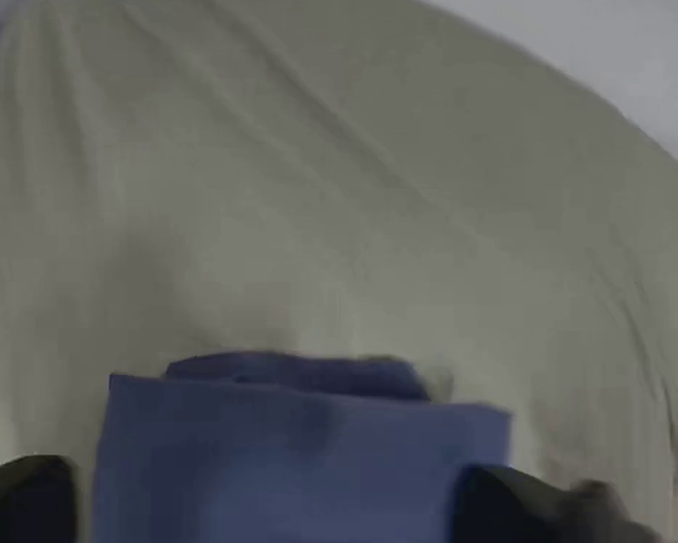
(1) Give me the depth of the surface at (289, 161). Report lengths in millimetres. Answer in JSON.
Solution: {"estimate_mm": 316}
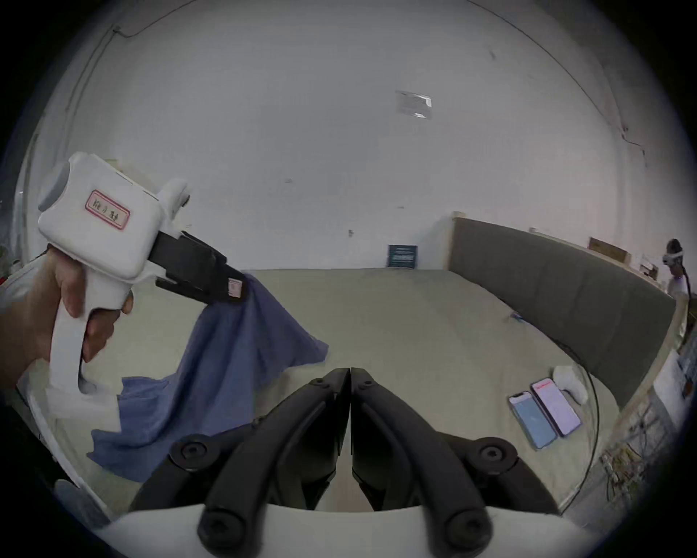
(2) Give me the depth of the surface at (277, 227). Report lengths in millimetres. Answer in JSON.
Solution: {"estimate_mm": 1032}
